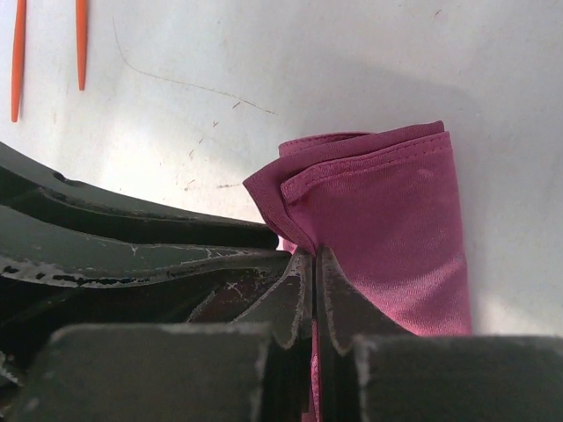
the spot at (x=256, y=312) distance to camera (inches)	3.4
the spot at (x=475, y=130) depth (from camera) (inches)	5.8
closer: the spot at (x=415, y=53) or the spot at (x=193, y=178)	spot at (x=415, y=53)
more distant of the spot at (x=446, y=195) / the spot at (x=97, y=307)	spot at (x=446, y=195)
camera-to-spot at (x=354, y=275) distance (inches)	6.0
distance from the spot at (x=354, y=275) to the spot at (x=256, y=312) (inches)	2.9
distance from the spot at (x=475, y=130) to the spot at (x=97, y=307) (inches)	5.8
